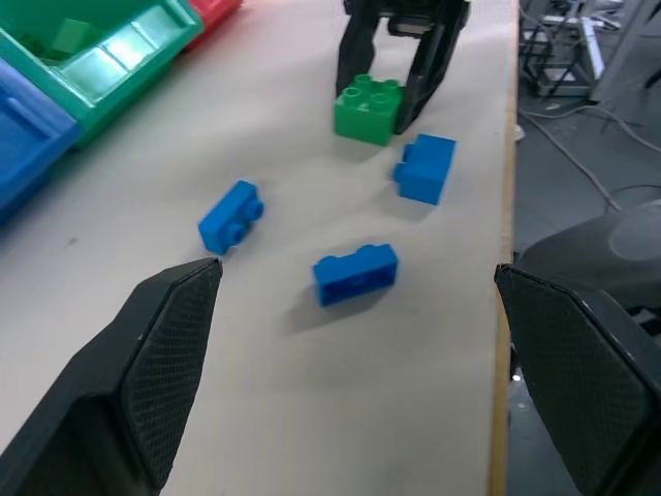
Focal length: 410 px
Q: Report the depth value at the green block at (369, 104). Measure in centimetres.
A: around 21.5 cm
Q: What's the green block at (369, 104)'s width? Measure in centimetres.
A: around 3.4 cm
